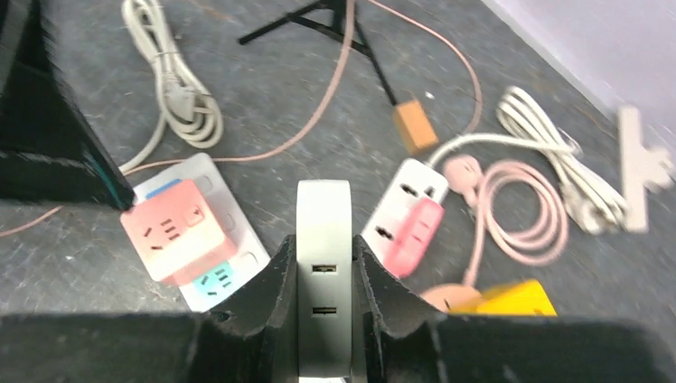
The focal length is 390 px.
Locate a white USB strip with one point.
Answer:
(323,207)

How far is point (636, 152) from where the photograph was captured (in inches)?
17.17

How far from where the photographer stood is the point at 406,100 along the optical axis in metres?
0.44

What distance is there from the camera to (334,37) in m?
0.44

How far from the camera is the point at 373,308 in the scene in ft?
0.26

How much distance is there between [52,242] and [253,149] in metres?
0.20

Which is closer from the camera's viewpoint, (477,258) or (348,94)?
(477,258)

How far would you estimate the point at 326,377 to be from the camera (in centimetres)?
11.9

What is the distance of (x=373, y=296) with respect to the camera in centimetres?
8.7

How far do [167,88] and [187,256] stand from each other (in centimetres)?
18.8

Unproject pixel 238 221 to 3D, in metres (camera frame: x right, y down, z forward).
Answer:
(-0.090, 0.027, 0.350)

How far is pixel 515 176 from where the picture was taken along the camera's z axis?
0.41m

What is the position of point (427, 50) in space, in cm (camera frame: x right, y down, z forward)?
(10.5, -16.5, 46.1)

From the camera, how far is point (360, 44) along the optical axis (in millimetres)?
444

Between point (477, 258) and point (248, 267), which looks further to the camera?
point (477, 258)

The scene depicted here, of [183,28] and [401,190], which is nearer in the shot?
[401,190]

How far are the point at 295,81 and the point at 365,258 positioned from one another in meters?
0.35

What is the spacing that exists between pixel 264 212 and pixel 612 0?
41.8cm
